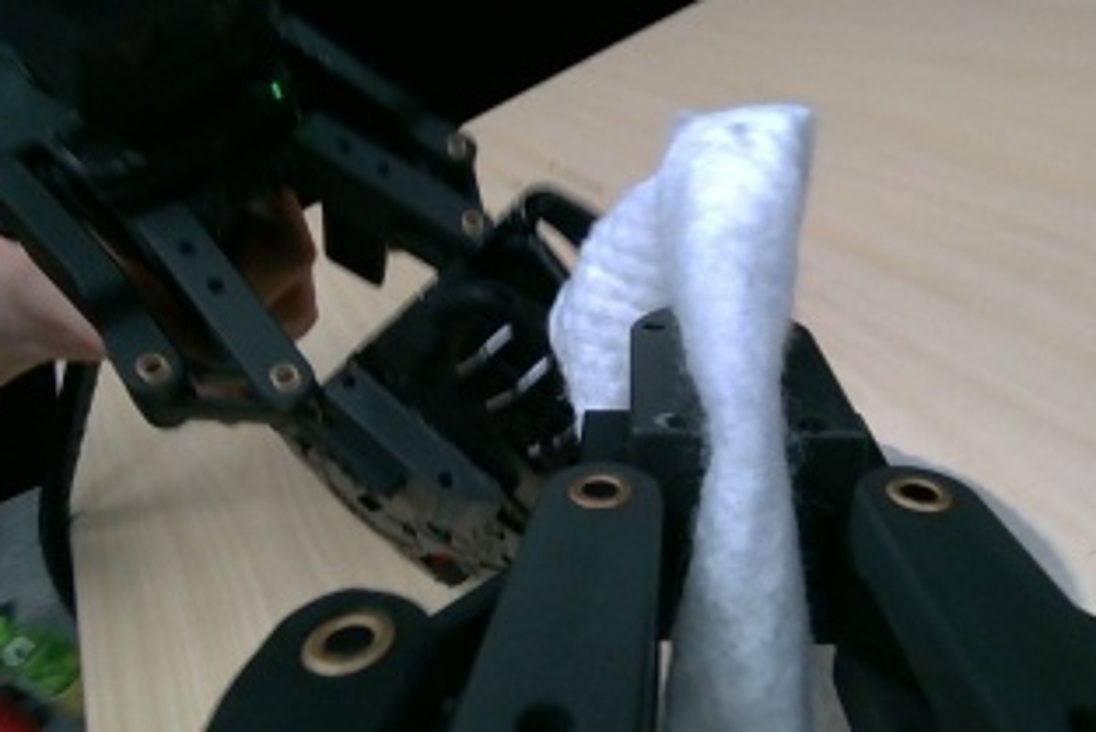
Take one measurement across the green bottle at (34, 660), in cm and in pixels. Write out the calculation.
True span ≈ 7.0 cm
Edges: (21, 687), (48, 633)
Span in the image = √((48 - 21)² + (687 - 633)²) = 60 px
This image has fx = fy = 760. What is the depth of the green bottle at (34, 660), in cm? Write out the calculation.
Depth = focal length × true span / span in the image = 760 × 7.0 / 60 = 88.7 cm
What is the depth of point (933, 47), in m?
0.453
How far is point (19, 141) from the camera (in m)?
0.144
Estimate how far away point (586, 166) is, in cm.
44.7
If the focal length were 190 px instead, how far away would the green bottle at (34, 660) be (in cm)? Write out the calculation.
Depth = focal length × true span / span in the image = 190 × 7.0 / 60 = 22.2 cm
